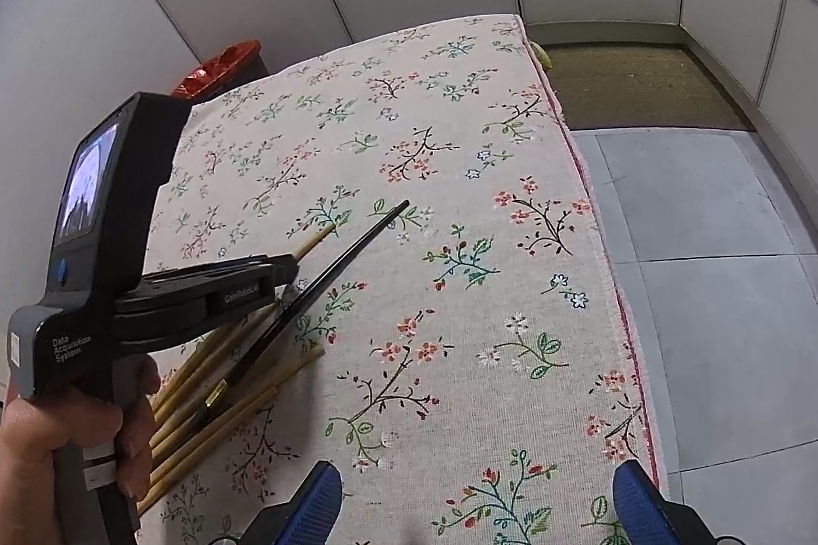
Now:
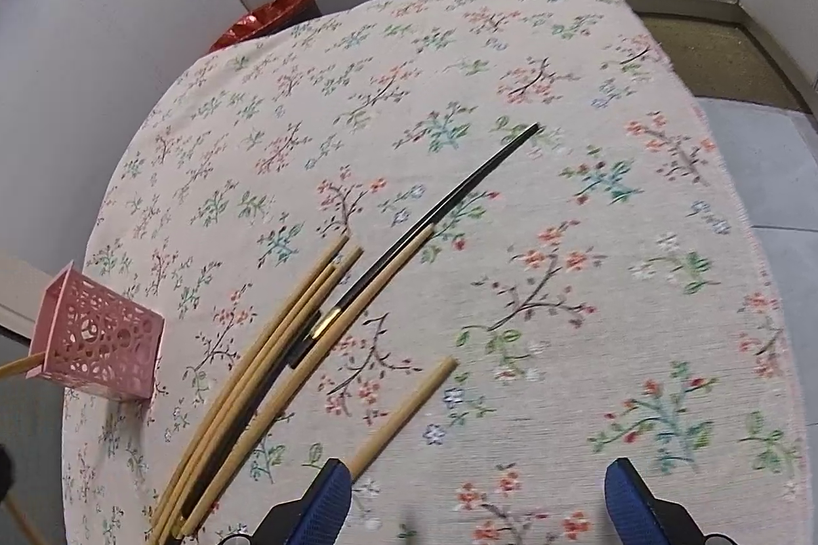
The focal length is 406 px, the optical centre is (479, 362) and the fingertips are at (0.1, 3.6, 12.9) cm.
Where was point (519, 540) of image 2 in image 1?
out of view
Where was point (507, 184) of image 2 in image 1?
[375, 273]
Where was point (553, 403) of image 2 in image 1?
[400, 490]
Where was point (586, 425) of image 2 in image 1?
[429, 511]
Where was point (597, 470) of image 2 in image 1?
out of view
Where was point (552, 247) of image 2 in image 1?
[407, 338]
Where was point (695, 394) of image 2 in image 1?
[534, 481]
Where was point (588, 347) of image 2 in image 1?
[432, 438]
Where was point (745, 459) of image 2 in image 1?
[588, 543]
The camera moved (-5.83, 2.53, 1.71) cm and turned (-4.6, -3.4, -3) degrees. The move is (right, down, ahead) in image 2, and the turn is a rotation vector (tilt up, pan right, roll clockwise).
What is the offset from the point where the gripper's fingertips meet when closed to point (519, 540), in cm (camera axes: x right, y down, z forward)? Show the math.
In image 1: out of view, so can't triangulate
Depth by eye ≈ 15.1 cm
Right of the camera ≈ 1.6 cm
Down from the camera ≈ 7.1 cm
From the fingertips = (right, down, depth) - fingertips = (1.6, 7.1, 15.1) - (0.1, 3.6, 12.9) = (1.5, 3.5, 2.2) cm
Between the fingers? no
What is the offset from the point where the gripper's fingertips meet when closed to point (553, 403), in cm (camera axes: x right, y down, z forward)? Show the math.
In image 1: (400, 490)
Lens distortion: small
Corrected for the turn = (400, 490) rotated by (4.6, 3.4, 3) degrees = (421, 450)
Parallax in x = 421 - 553 = -132 px
Pixels from centre = 421 - 479 = -58 px
Depth = (focal length · move right - pixels from centre · move ahead) / parallax = (406 · (-5.83) - (-58) · 1.71) / (-132) = (-2366.98 - (-99.18)) / (-132) = -2267.8 / (-132) = 17.2 cm
Right of the camera = (x - centre x) · depth / focal length = (553 - 479) · 17.2 / 406 = 3.1 cm
Down from the camera = (y - centre y) · depth / focal length = (403 - 362) · 17.2 / 406 = 1.7 cm
From the fingertips = (right, down, depth) - fingertips = (3.1, 1.7, 17.2) - (0.1, 3.6, 12.9) = (3.0, -1.9, 4.3) cm
Between the fingers? no
